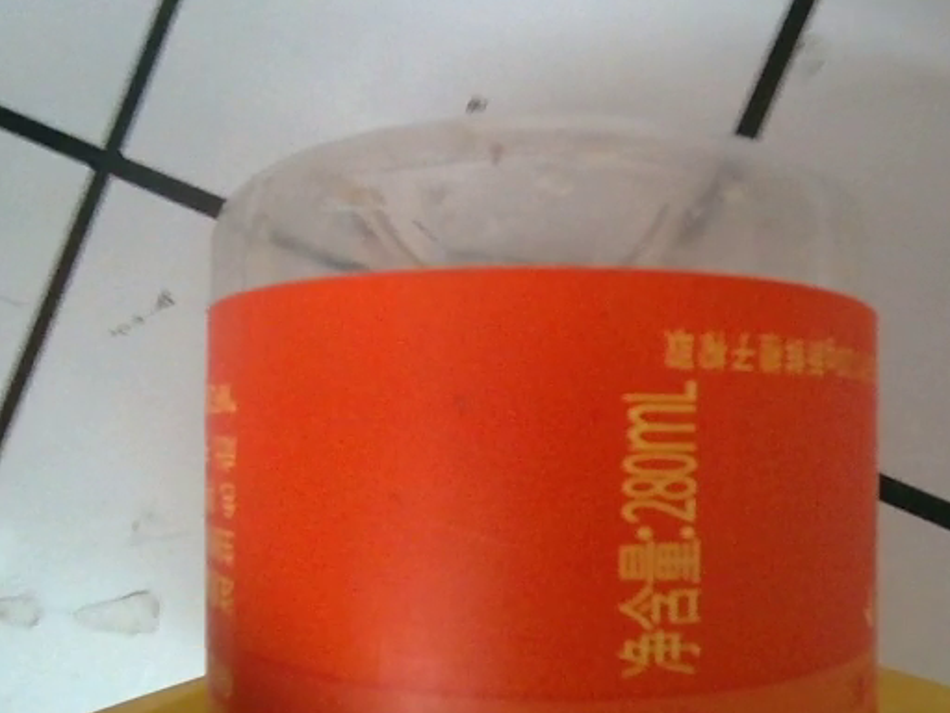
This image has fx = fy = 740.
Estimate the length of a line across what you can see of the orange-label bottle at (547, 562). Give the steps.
True size ≈ 5.5 cm
Opposite edges: (208, 562), (872, 562)
Size in the image = 872 - 208 = 664 px
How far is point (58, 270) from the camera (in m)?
0.128
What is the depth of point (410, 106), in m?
0.119
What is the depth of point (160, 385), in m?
0.125
